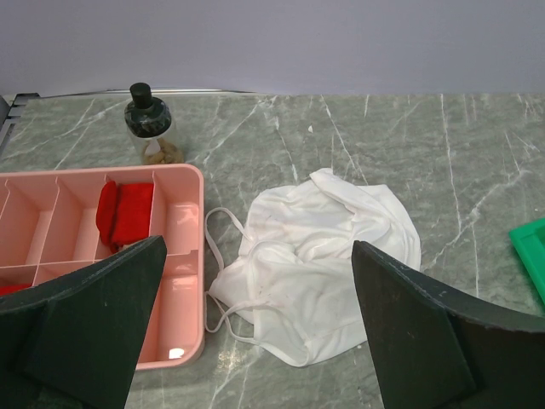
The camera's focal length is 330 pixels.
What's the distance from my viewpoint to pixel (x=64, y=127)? 0.562m
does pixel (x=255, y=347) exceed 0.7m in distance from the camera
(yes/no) No
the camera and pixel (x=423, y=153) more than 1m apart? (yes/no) No
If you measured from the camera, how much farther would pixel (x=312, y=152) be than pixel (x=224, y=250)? 0.099m
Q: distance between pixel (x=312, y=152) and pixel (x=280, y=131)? 0.069m
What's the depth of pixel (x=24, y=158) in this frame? 0.523m
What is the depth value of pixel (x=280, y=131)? 0.576m
